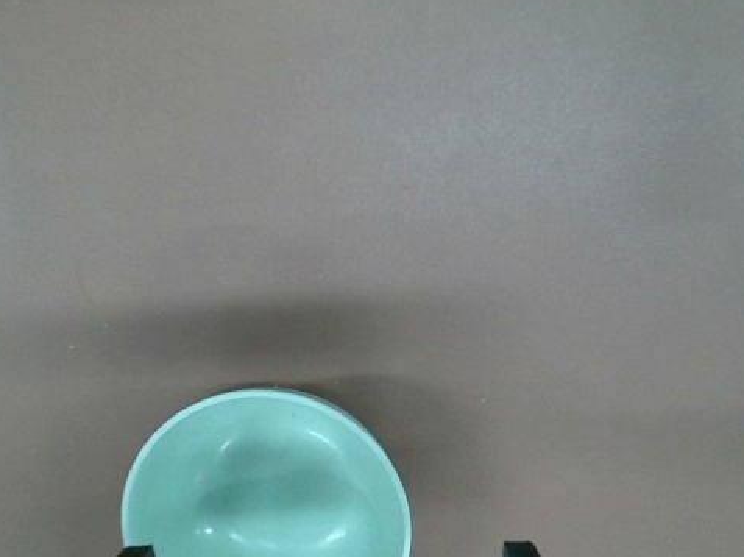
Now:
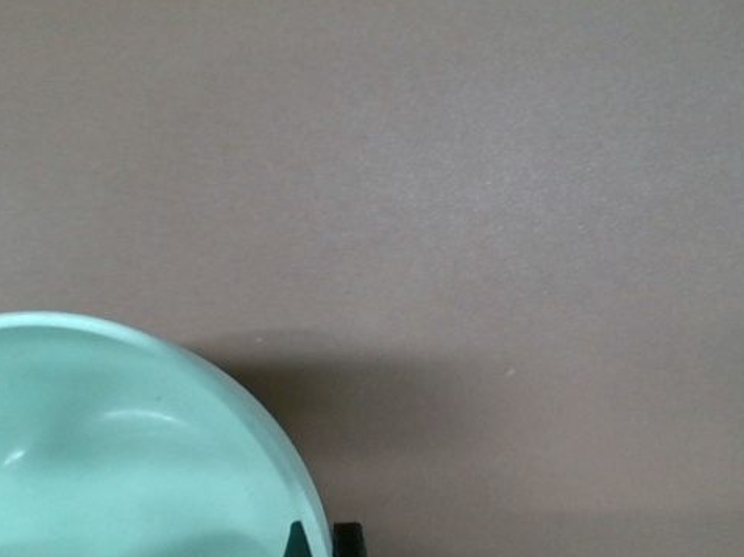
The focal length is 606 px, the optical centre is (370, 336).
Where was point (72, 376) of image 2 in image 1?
[239, 409]
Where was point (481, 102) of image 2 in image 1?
[466, 244]
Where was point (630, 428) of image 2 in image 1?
[555, 430]
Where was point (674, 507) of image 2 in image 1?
[581, 475]
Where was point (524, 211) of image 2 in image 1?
[492, 307]
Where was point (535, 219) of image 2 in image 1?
[498, 311]
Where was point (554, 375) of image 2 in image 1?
[509, 400]
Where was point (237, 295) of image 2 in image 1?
[324, 356]
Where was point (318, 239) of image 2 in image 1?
[371, 324]
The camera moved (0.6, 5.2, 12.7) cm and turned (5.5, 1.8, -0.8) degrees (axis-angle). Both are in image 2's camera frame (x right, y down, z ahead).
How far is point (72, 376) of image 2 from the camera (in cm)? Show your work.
In image 1: (239, 409)
Lens distortion: small
Corrected for the turn = (239, 409) rotated by (-5.5, -1.8, 0.8) degrees = (215, 468)
Parallax in x = 215 - 72 = 143 px
Pixels from centre = 215 - 370 = -155 px
Depth = (focal length × move right - pixels from centre × move ahead) / parallax = (606 × 0.6 - (-155) × 12.7) / 143 = (363.6 - (-1968.5)) / 143 = 2332.1 / 143 = 16.3 cm
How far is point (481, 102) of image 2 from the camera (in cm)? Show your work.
In image 1: (466, 244)
Lens distortion: small
Corrected for the turn = (466, 244) rotated by (-5.5, -1.8, 0.8) degrees = (447, 304)
Parallax in y = 304 - 102 = 202 px
Pixels from centre = 304 - 336 = -32 px
Depth = (focal length × move down - pixels from centre × move ahead) / parallax = (606 × 5.2 - (-32) × 12.7) / 202 = (3151.2 - (-406.4)) / 202 = 3557.6 / 202 = 17.6 cm
